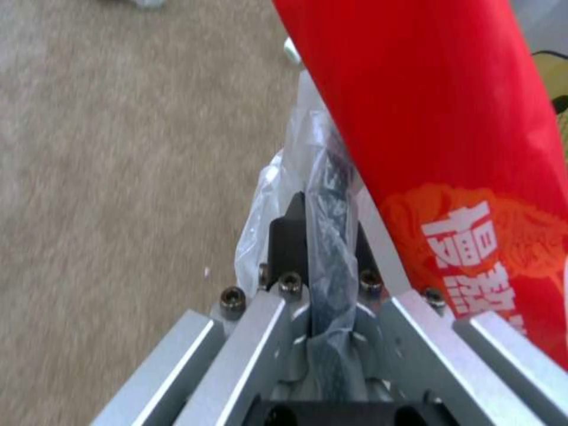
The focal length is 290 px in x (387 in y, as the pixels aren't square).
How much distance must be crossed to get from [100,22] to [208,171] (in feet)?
0.83

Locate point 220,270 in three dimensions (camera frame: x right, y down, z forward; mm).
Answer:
(-72, 49, 341)

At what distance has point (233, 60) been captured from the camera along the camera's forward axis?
1.488ft

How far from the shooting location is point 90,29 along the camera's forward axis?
16.72 inches

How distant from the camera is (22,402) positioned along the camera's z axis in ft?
0.85

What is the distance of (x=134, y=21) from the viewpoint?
44.1 centimetres

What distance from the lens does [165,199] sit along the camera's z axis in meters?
0.36

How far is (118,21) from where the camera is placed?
1.432ft

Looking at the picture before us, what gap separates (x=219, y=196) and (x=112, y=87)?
197 millimetres

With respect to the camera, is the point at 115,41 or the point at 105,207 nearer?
the point at 105,207

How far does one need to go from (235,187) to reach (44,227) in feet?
0.72

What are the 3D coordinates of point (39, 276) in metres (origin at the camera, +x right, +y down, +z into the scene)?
(-0.253, 0.048, 0.299)

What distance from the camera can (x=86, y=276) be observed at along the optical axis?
306mm

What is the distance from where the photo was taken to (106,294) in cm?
30.2

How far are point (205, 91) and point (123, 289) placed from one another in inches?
9.38

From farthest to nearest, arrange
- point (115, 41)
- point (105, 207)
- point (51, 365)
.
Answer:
point (115, 41) > point (105, 207) > point (51, 365)

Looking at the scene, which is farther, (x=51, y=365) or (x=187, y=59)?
(x=187, y=59)

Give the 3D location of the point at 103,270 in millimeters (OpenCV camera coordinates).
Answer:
(-194, 45, 311)

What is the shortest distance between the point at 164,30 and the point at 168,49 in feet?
0.10

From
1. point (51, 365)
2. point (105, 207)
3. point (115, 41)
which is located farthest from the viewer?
point (115, 41)

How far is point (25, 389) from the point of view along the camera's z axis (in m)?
0.26

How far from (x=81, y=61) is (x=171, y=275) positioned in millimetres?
282
